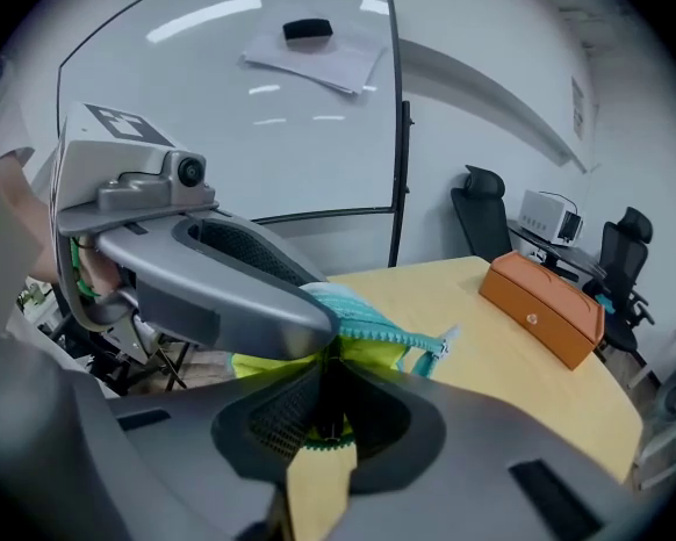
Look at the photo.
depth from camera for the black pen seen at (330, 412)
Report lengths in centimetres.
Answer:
It's about 7.2 centimeters away.
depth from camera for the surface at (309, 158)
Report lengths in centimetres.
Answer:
It's about 40.6 centimeters away.
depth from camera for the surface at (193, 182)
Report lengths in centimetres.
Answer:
It's about 10.0 centimeters away.
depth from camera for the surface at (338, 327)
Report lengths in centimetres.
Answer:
It's about 7.9 centimeters away.
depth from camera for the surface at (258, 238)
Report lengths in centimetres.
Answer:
It's about 11.3 centimeters away.
